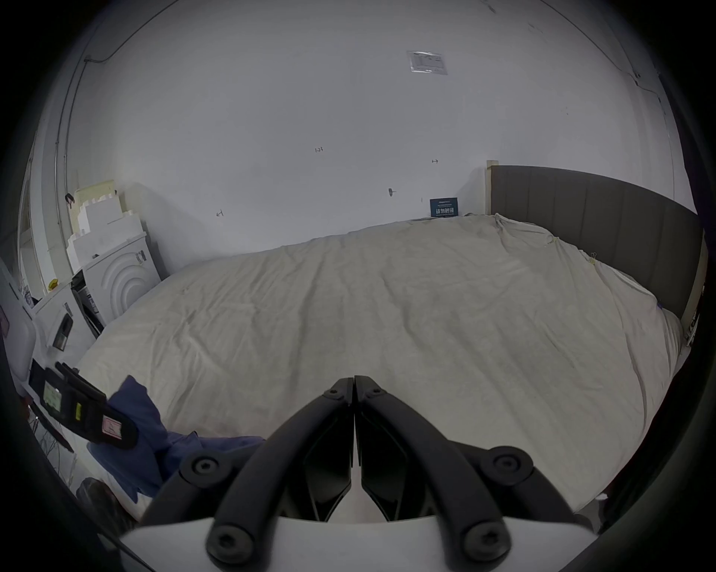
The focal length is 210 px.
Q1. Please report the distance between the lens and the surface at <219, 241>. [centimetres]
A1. 110.1 centimetres.

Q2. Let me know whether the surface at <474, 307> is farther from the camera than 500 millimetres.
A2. No.

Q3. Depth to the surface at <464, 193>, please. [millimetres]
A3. Approximately 1077 millimetres.

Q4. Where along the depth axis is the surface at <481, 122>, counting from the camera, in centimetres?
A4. Close to 85.9 centimetres.

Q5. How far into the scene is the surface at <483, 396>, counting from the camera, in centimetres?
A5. Somewhere near 22.9 centimetres.

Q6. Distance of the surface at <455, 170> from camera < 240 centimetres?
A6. Yes.

